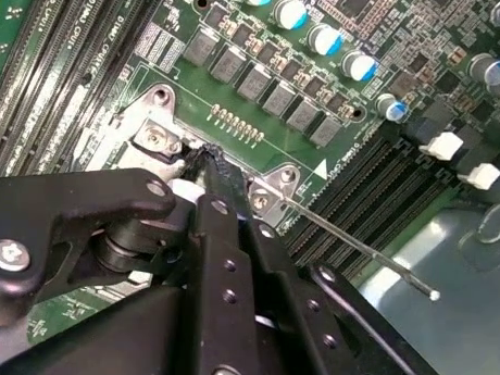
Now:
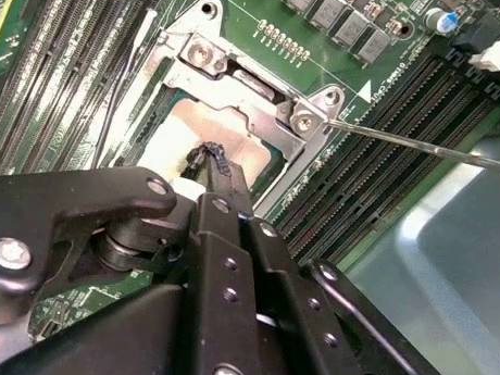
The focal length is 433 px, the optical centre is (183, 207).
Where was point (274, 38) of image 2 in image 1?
[228, 121]
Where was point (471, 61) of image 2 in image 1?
[420, 149]
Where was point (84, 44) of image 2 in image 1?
[39, 128]
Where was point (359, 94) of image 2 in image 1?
[315, 171]
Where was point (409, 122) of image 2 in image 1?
[365, 198]
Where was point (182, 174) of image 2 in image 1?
hidden
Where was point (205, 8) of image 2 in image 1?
[158, 94]
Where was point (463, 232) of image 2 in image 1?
[419, 306]
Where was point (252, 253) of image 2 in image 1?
on the gripper
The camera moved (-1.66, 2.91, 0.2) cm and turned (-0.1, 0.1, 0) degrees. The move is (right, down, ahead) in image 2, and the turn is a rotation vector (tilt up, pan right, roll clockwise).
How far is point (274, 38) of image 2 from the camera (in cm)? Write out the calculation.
In image 1: (228, 121)
Lens distortion: small
Corrected for the turn = (228, 121) rotated by (0.1, -0.1, 0) degrees = (227, 120)
Parallax in y = 120 − 38 = 82 px
Pixels from centre = 120 − 207 = -87 px
Depth = (focal length × move down − pixels from centre × move ahead) ÷ parallax = (433 × 2.91 − (-87) × 0.2) ÷ 82 = (1260.03 − (-17.4)) ÷ 82 = 1277.43 ÷ 82 = 15.6 cm
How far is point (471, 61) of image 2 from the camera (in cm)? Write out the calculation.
In image 1: (420, 149)
Lens distortion: small
Corrected for the turn = (420, 149) rotated by (0.1, -0.1, 0) degrees = (419, 148)
Parallax in y = 148 − 61 = 87 px
Pixels from centre = 148 − 207 = -59 px
Depth = (focal length × move down − pixels from centre × move ahead) ÷ parallax = (433 × 2.91 − (-59) × 0.2) ÷ 87 = (1260.03 − (-11.8)) ÷ 87 = 1271.83 ÷ 87 = 14.6 cm
